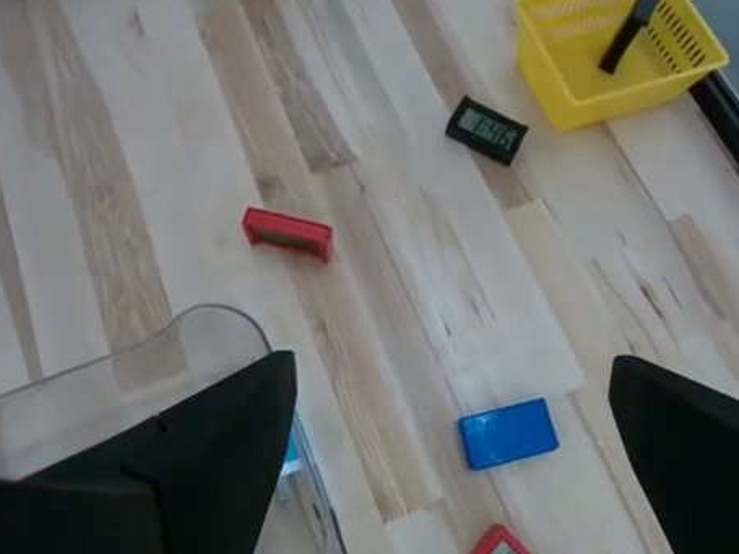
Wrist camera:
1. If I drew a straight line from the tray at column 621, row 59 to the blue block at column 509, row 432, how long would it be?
14.5 inches
